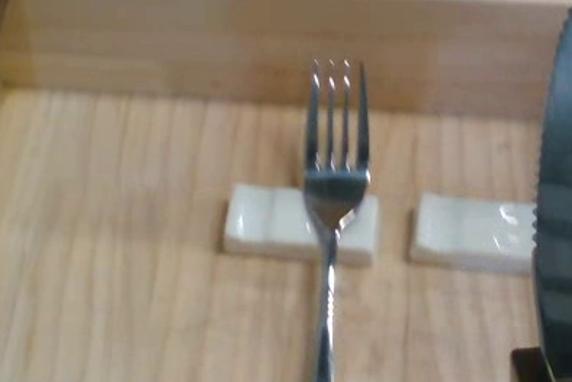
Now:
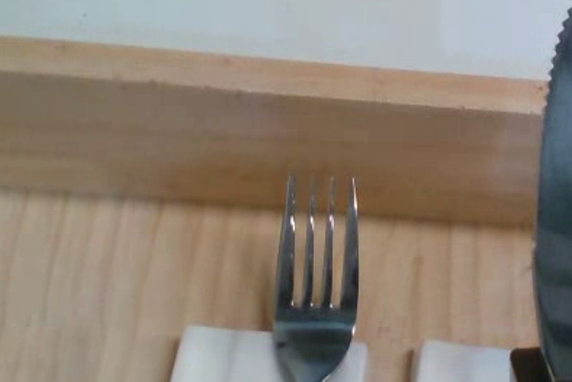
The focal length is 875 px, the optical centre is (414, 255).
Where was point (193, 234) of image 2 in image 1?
[233, 124]
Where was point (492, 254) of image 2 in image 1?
[475, 136]
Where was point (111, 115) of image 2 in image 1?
[173, 15]
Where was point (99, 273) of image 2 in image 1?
[159, 154]
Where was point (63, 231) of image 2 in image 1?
[128, 123]
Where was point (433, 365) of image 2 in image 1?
[430, 212]
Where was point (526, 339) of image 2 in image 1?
[503, 199]
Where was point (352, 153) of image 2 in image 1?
[362, 45]
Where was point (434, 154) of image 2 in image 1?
[427, 45]
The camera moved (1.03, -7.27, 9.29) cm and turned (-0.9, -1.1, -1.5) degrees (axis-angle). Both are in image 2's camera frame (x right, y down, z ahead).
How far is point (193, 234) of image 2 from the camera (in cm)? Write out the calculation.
Match in image 1: (233, 124)
Lens distortion: small
Without the rotation = (233, 124) rotated by (0.9, 1.1, 1.5) degrees = (254, 106)
Parallax in y = 106 − 234 = -128 px
Pixels from centre = 106 − 255 = -149 px
Depth = (focal length × move down − pixels from centre × move ahead) / parallax = (875 × (-7.27) − (-149) × 9.29) / (-128) = (-6361.25 − (-1384.21)) / (-128) = -4977.04 / (-128) = 38.9 cm
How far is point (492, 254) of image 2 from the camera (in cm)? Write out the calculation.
Match in image 1: (475, 136)
Lens distortion: small
Without the rotation = (475, 136) rotated by (0.9, 1.1, 1.5) degrees = (495, 124)
Parallax in y = 124 − 254 = -130 px
Pixels from centre = 124 − 255 = -131 px
Depth = (focal length × move down − pixels from centre × move ahead) / parallax = (875 × (-7.27) − (-131) × 9.29) / (-130) = (-6361.25 − (-1216.99)) / (-130) = -5144.26 / (-130) = 39.6 cm
